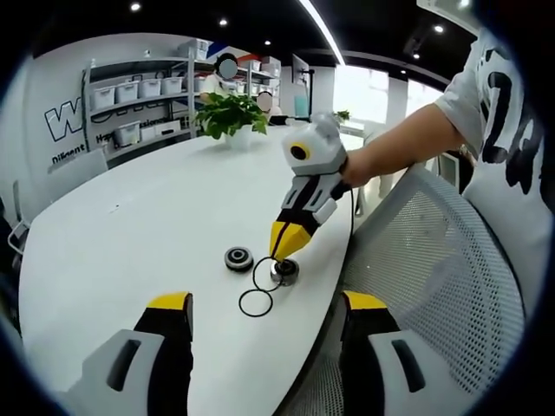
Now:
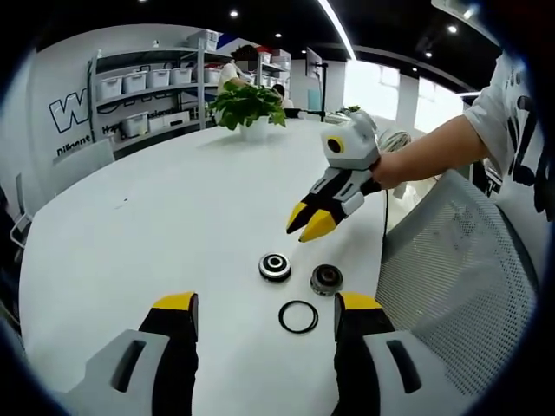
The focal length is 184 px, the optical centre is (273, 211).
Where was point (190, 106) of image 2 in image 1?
[181, 115]
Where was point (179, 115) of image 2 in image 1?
[171, 124]
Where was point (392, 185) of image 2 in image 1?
[353, 183]
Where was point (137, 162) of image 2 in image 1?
[129, 171]
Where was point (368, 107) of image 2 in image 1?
[358, 112]
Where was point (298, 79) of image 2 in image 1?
[286, 86]
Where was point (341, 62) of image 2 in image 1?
[330, 68]
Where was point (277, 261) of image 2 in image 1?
[242, 255]
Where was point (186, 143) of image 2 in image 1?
[174, 152]
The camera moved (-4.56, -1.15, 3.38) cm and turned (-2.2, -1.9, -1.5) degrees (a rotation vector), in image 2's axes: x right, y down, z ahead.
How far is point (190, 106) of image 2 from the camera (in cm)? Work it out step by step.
In image 1: (181, 115)
Lens distortion: too large to triangulate
Depth ≈ 237.1 cm
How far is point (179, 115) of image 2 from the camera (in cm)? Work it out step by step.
In image 1: (171, 124)
Lens distortion: too large to triangulate
Depth ≈ 209.2 cm
